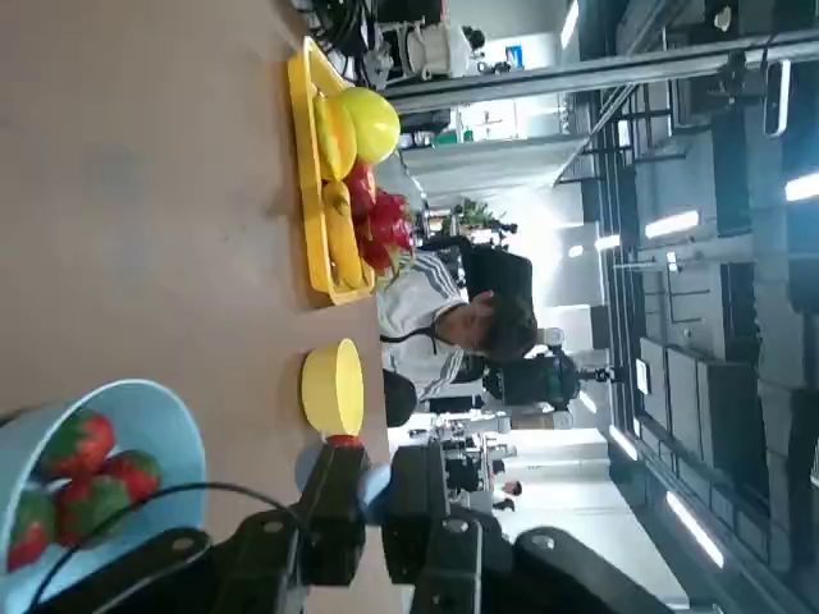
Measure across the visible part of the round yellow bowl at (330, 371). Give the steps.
Real size ≈ 10.2 cm
Opposite edges: (332, 344), (332, 434)
Size in pixels = 434 - 344 = 90 px
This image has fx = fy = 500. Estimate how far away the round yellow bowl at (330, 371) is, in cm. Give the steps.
Depth = focal length * real size / size in pixels = 500 * 10.2 / 90 = 56.7 cm
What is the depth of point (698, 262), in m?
5.87
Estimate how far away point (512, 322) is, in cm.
131.9
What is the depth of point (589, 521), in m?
6.13
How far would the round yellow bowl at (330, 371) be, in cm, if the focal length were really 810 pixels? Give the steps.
Depth = focal length * real size / size in pixels = 810 * 10.2 / 90 = 91.8 cm
